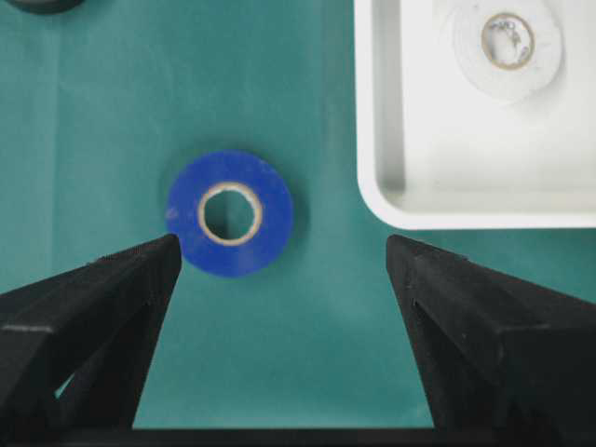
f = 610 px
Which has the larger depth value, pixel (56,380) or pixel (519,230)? pixel (519,230)
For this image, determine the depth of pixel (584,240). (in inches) about 15.9 inches
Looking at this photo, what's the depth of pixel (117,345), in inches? about 5.0 inches
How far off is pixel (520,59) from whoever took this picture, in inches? about 15.5 inches
